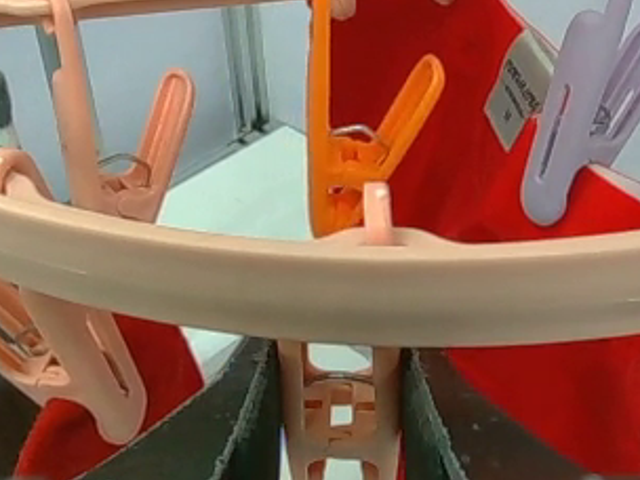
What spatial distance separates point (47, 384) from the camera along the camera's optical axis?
16.1 centimetres

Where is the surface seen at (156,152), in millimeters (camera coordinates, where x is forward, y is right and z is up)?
(216, -42, 23)

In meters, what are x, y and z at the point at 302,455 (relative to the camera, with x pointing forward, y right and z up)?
(0.136, -0.003, -0.035)

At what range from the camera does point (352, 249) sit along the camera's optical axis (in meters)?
0.101

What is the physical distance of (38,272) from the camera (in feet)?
0.383

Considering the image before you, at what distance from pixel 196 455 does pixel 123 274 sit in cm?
3.2

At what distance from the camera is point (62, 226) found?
0.111m

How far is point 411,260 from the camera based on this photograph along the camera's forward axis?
0.100 m

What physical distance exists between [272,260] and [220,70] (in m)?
0.839

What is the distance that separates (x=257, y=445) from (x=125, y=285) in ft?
0.106

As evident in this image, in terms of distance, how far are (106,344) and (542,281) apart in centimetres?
8.9

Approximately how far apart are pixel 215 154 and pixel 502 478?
85.6 cm

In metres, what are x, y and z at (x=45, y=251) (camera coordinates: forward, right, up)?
(0.114, -0.038, -0.002)

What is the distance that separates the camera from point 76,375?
0.155m

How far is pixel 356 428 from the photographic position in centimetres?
13.3

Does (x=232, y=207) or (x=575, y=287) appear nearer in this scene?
(x=575, y=287)

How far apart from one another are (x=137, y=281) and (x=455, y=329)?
4.2 cm

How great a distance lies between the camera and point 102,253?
11.0 centimetres

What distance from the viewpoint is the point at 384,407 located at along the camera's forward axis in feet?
0.429
